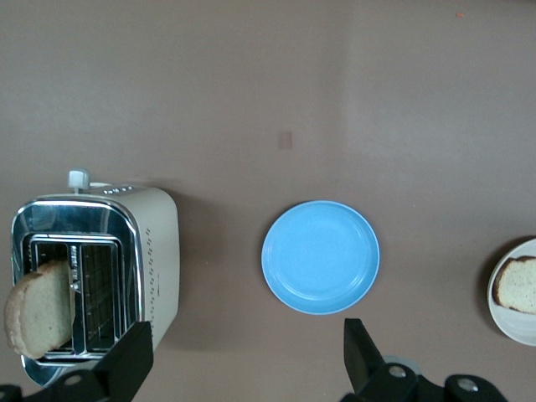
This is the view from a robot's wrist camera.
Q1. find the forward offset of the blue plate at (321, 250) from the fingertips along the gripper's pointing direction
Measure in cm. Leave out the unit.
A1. 39.4

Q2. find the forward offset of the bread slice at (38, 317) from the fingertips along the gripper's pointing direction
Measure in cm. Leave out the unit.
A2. 19.4

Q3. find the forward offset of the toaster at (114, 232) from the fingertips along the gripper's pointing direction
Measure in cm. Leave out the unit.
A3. 21.2

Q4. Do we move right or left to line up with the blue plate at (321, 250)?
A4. right

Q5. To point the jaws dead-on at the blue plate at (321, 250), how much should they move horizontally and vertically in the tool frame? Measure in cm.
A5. right 9.7, then down 5.2

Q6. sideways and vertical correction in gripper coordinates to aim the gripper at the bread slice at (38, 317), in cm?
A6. left 25.4, then down 8.4

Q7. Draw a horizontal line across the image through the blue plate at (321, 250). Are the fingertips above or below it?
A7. below

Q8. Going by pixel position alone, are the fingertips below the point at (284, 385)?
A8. no

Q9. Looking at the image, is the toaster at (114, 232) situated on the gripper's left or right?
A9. left

